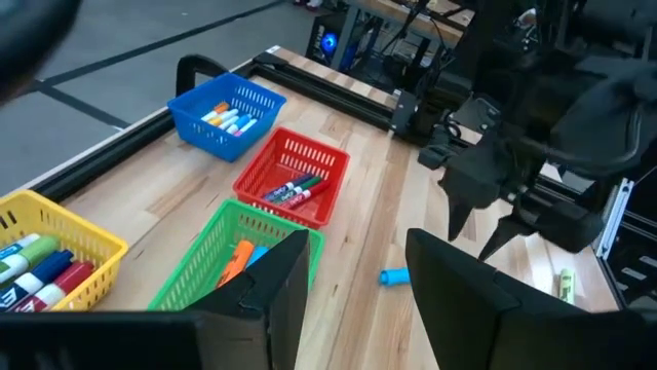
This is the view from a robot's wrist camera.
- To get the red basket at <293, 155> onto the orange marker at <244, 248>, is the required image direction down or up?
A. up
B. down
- B
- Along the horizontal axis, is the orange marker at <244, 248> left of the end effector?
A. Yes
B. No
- A
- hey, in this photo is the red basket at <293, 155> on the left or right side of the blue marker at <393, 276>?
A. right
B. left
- B
